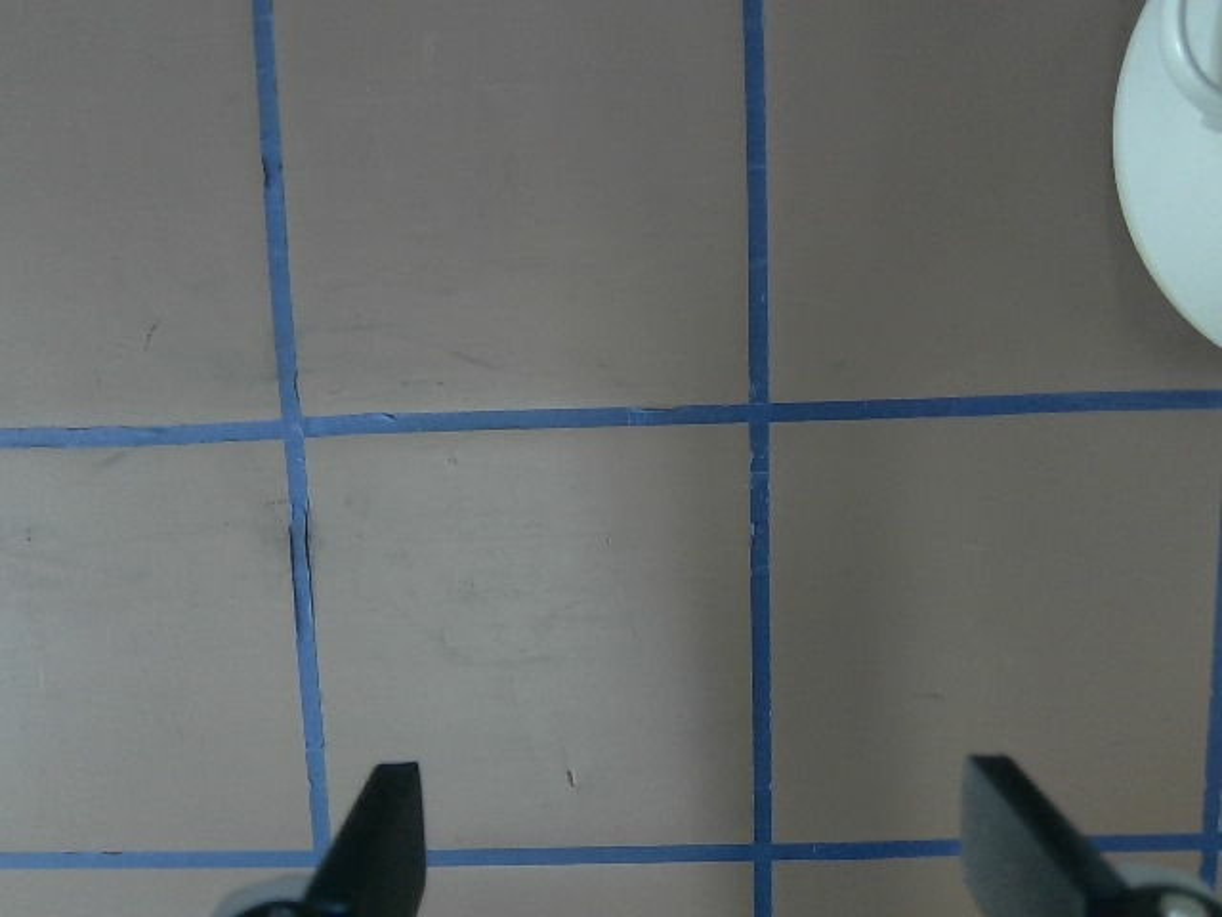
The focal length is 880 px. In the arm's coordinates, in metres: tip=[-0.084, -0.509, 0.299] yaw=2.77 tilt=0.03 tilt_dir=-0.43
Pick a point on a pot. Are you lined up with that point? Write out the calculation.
Pot: pixel (1175, 169)
Where the gripper would land: (658, 512)
Gap right in the image ≈ 0.225 m
Gap up in the image ≈ 0.158 m
Image right, in the arm's axes = (cos(yaw), sin(yaw)) = (cos(2.77), sin(2.77)) = (-0.932, 0.363)
Image up, in the arm's axes = (-sin(yaw), cos(yaw)) = (-0.363, -0.932)
Move = gap right × image right + gap up × image up = 0.225 × (-0.932, 0.363) + 0.158 × (-0.363, -0.932) = (-0.267, -0.066) m
New position = tip + move = (-0.084, -0.509) + (-0.267, -0.066) = (-0.351, -0.575) m
Length of the move = √((-0.267)² + (-0.066)²) = 0.275 m
Lined up (within 0.02 m)? 0.275 ≥ 0.02, so no
